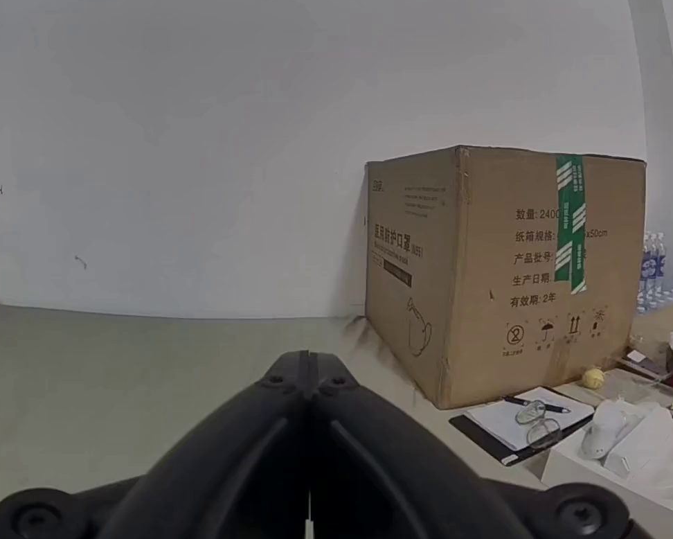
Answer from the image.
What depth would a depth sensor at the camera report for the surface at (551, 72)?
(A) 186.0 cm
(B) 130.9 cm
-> (B) 130.9 cm
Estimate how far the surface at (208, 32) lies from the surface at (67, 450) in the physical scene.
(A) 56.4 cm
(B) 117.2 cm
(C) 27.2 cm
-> (B) 117.2 cm
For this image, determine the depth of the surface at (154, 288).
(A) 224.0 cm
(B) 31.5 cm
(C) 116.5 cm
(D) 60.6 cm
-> (C) 116.5 cm
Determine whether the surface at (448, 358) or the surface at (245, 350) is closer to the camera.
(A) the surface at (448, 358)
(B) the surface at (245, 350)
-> (A) the surface at (448, 358)
